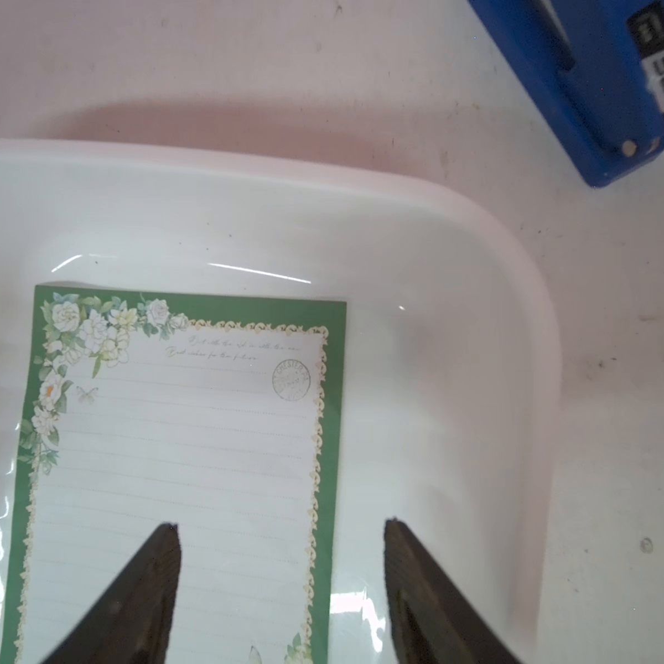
If you covered the left half of this photo with your hand, would most of the blue stapler still be visible?
Answer: yes
To get the blue stapler centred in the shot as soon as possible, should the camera turn right or left?
Answer: right
